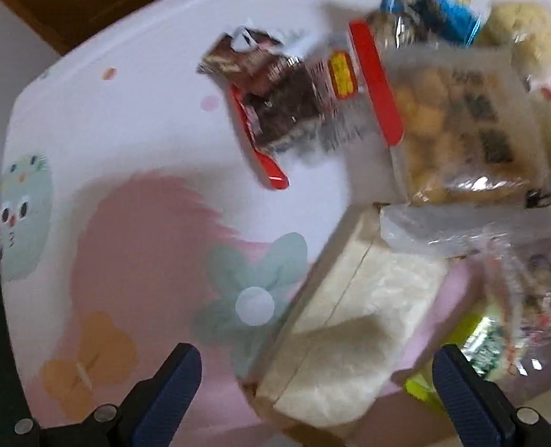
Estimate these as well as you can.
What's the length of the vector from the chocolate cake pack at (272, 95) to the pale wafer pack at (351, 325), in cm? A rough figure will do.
13 cm
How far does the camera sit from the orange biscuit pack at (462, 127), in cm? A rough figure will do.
12 cm
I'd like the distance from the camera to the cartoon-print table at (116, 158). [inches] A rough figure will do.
8 in
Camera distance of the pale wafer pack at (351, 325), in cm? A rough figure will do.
14 cm
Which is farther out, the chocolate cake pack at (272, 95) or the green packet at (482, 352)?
the chocolate cake pack
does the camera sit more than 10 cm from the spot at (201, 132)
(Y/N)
Y
